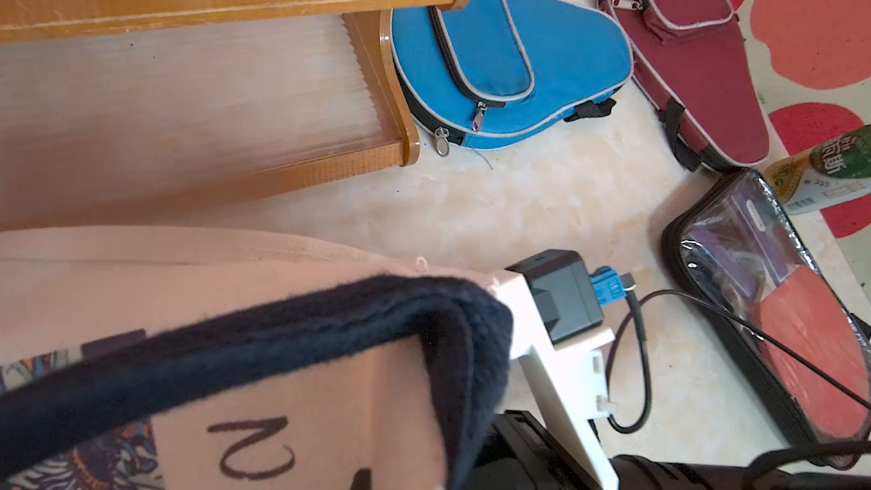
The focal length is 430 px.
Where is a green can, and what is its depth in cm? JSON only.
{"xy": [852, 166], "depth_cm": 44.0}
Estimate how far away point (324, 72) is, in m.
0.41
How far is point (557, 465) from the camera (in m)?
0.19
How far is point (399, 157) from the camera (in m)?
0.38
